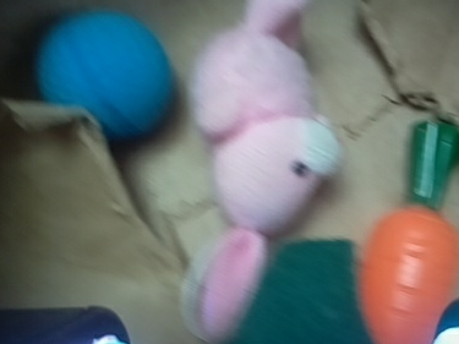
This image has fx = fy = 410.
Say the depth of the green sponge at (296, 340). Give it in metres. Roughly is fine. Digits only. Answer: 0.09
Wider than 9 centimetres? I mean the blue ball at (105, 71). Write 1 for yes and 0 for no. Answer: 0
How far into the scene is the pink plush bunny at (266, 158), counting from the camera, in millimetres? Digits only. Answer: 112
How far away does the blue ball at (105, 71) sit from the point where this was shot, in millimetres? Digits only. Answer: 113
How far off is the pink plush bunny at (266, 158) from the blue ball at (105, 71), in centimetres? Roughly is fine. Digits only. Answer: 5
